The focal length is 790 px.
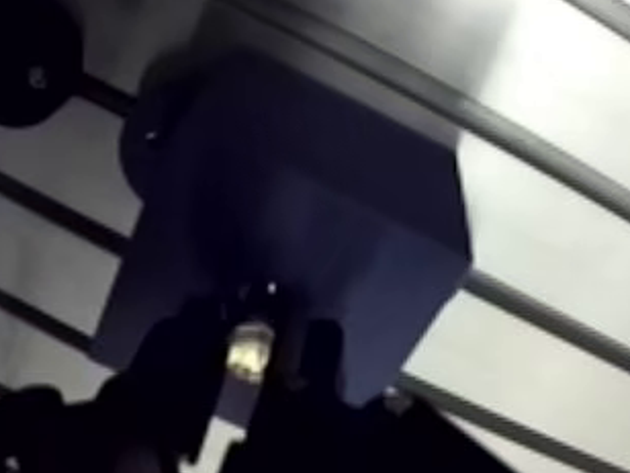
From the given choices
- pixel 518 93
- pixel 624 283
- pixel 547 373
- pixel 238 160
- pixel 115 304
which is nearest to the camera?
pixel 238 160

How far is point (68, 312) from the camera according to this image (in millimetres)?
292

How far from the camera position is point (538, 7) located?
215 mm

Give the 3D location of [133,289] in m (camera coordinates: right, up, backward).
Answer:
(-0.045, -0.013, -0.190)

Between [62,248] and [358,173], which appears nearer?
[358,173]

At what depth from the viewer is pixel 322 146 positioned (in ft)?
0.632

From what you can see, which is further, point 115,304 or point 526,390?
point 526,390

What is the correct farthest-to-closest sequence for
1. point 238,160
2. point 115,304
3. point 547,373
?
point 547,373
point 115,304
point 238,160

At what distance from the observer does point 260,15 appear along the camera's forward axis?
233 millimetres

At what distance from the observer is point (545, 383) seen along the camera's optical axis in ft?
0.907

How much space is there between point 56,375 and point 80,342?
0.020m

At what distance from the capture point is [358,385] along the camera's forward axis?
195mm

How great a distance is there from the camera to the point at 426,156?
22.3 centimetres

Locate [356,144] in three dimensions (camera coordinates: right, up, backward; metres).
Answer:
(0.011, 0.024, -0.204)

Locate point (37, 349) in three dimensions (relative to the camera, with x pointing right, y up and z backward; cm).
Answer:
(-11.3, -4.5, -30.3)

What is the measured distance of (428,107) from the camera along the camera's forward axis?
237mm

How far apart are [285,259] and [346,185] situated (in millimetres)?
22

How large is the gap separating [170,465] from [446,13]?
0.489ft

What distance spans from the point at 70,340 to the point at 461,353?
153mm

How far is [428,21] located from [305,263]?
0.288 feet

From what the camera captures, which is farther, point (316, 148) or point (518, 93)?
point (518, 93)

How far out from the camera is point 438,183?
0.688ft

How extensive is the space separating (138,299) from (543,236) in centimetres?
13.2
